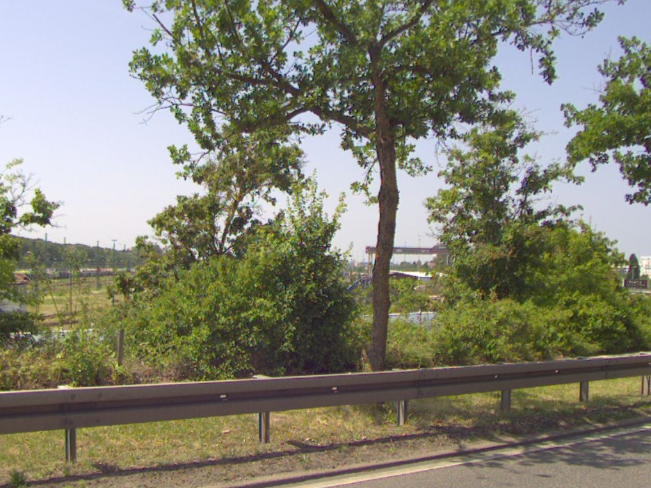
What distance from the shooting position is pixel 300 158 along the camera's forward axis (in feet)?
62.6

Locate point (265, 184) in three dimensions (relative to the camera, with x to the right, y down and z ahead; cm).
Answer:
(-174, -162, 1961)

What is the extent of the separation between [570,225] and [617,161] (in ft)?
25.1

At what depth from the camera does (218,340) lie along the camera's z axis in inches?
421

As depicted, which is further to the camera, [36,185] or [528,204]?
[528,204]

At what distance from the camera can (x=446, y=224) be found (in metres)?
21.8

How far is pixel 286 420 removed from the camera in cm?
754

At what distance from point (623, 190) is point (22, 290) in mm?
14059

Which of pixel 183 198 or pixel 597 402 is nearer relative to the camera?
pixel 597 402

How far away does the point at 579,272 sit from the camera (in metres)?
22.4

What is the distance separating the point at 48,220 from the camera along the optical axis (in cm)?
1285

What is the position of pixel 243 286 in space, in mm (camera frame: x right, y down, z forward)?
(-1393, 693, 11592)

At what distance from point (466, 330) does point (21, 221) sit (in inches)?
376

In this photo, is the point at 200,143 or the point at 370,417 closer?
the point at 370,417

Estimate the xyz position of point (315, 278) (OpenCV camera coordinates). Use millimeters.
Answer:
(-202, 580, 12137)

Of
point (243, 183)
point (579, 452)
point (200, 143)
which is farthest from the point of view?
point (243, 183)

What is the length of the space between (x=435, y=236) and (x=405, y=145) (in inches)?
432

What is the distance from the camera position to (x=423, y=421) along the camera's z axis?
311 inches

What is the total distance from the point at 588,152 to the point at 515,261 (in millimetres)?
5303

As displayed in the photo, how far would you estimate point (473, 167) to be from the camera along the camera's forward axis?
20.6 metres

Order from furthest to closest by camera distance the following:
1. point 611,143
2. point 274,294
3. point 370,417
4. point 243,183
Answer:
point 243,183 > point 611,143 > point 274,294 > point 370,417

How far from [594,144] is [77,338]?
1294cm

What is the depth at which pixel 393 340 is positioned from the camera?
13665mm
